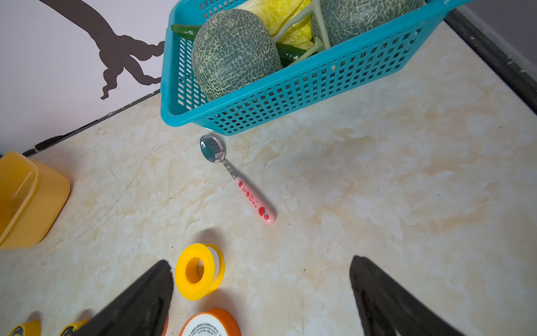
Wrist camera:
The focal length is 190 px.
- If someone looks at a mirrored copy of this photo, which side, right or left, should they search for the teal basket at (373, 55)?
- Left
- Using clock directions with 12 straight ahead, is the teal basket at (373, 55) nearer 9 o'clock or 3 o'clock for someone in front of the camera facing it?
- 9 o'clock
